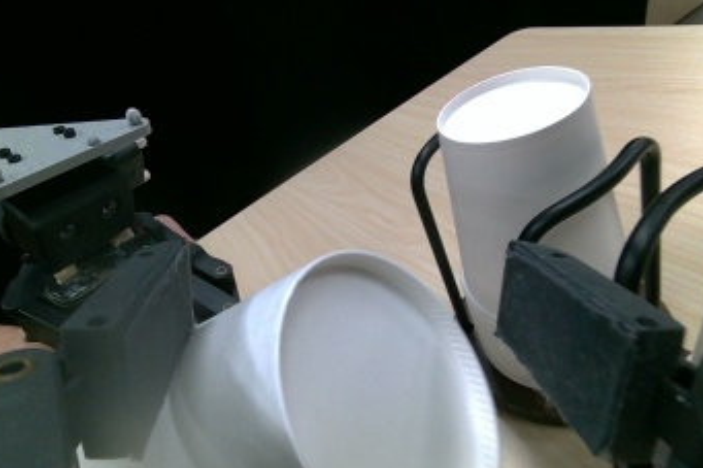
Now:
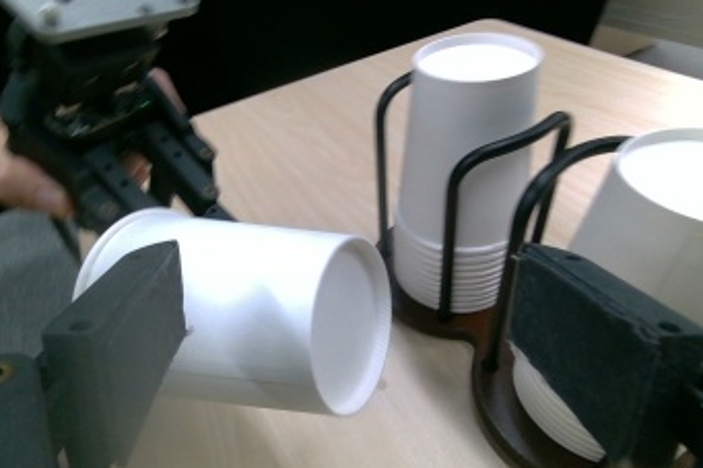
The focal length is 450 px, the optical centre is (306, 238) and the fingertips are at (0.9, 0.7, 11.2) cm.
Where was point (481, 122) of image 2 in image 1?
[538, 178]
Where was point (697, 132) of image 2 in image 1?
out of view
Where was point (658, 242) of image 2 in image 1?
out of view
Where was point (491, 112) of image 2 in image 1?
[547, 165]
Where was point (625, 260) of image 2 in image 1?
out of view
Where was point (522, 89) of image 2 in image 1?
[579, 129]
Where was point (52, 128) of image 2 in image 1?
[53, 298]
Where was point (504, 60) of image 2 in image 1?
[546, 98]
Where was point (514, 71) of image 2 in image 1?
[562, 111]
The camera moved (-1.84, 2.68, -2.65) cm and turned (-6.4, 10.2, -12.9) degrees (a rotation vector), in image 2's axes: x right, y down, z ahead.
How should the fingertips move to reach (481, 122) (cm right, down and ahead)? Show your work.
In image 1: (538, 178)
Lens distortion: small
Corrected for the turn = (538, 178) rotated by (6.4, -10.2, 12.9) degrees = (460, 175)
Disparity in y = 175 - 122 = 53 px
Pixels from centre = 175 - 238 = -63 px
Depth = (focal length * move down - pixels from centre * move ahead) / disparity = (450 * 2.68 - (-63) * (-2.65)) / 53 = (1206 - 166.95) / 53 = 1039.05 / 53 = 19.6 cm
Right of the camera = (x - centre x) * depth / focal length = (481 - 306) * 19.6 / 450 = 7.6 cm
Down from the camera = (y - centre y) * depth / focal length = (122 - 238) * 19.6 / 450 = -5.1 cm
From the fingertips = (right, down, depth) - fingertips = (7.6, -5.1, 19.6) - (0.9, 0.7, 11.2) = (6.7, -5.8, 8.4) cm
Between the fingers? no
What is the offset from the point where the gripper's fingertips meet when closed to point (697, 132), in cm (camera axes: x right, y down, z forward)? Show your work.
In image 1: out of view, so can't triangulate
Estimated depth ≈ 15.2 cm
Right of the camera ≈ 13.4 cm
Down from the camera ≈ -3.6 cm
From the fingertips = (right, down, depth) - fingertips = (13.4, -3.6, 15.2) - (0.9, 0.7, 11.2) = (12.5, -4.3, 4.0) cm
Between the fingers? no
